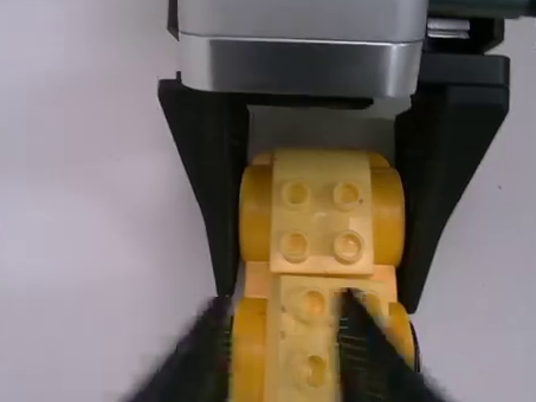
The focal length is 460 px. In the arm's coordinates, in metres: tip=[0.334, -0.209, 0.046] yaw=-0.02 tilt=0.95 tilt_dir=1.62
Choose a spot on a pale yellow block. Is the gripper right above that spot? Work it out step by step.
Pale yellow block: at (321, 234)
Spot straight below the gripper: (299, 340)
Gap right in the image ≈ 0.007 m
Gap up in the image ≈ 0.031 m
Image right, in the arm's axes = (cos(yaw), sin(yaw)) = (cos(-0.02), sin(-0.02)) = (1.000, -0.020)
Image up, in the arm's axes = (-sin(yaw), cos(yaw)) = (0.020, 1.000)
Move = gap right × image right + gap up × image up = 0.007 × (1.000, -0.020) + 0.031 × (0.020, 1.000) = (0.008, 0.031) m
Goal = tip + move = (0.334, -0.209) + (0.008, 0.031) = (0.342, -0.178) m
Distance to move = √(0.008² + 0.031²) = 0.032 m
Lined up (within 0.02 m)? 0.032 ≥ 0.02, so no
